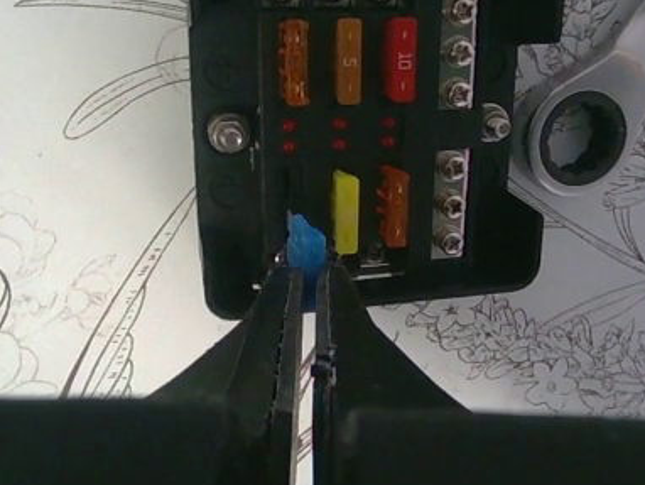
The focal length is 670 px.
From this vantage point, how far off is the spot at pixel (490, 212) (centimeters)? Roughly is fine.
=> 18 centimeters
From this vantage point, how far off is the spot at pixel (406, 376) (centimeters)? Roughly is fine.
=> 9 centimeters
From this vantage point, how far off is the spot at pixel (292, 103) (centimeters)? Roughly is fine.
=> 15 centimeters
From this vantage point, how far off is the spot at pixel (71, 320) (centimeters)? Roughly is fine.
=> 19 centimeters
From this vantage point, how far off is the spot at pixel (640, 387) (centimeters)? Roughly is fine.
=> 24 centimeters
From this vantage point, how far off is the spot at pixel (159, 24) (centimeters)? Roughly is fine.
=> 17 centimeters
